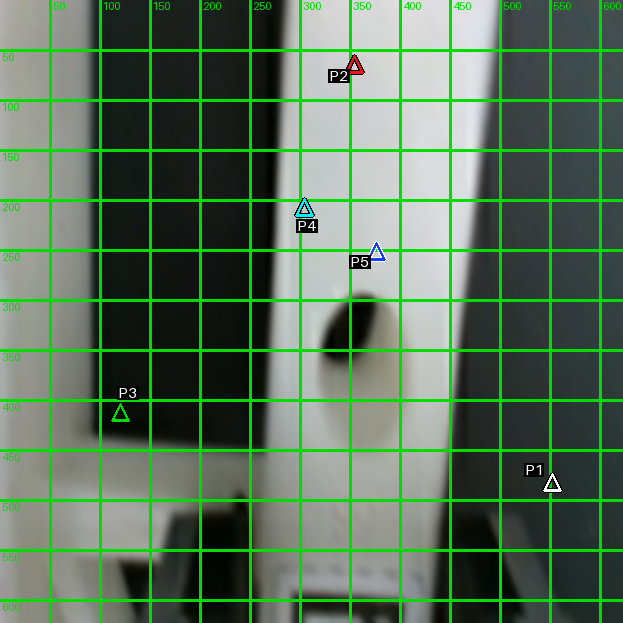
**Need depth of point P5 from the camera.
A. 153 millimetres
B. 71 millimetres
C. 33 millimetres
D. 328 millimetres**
B

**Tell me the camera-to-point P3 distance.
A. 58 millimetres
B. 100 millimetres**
B

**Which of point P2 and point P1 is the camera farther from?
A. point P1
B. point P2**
A

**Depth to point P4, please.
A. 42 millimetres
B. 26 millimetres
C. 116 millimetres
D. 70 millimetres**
D

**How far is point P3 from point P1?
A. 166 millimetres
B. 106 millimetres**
B

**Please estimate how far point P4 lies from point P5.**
12 millimetres.

